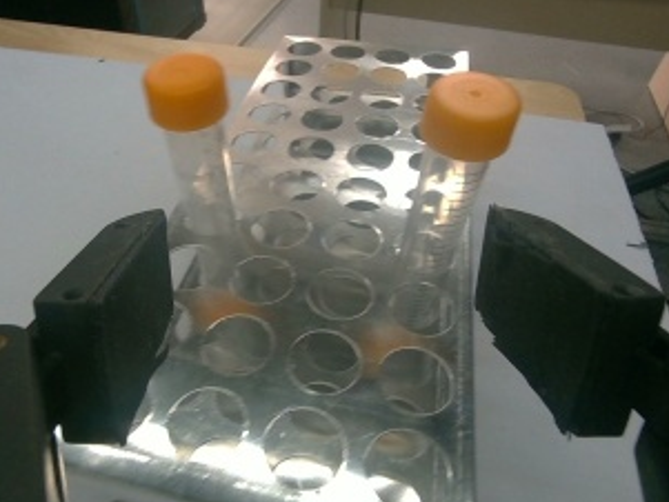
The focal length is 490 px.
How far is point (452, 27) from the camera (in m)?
2.189
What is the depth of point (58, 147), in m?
0.323
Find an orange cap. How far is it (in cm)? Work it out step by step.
Pixel: (185, 81)
Edges: (179, 53), (191, 130)
Size in pixels = sqrt((191 - 179)^2 + (130 - 53)^2) = 78 px
True size ≈ 2.1 cm
Distance = focal length * true size / size in pixels = 490 * 2.1 / 78 = 13.2 cm
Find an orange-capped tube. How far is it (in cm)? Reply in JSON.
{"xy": [472, 103], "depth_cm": 10.8}
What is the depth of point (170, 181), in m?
0.298
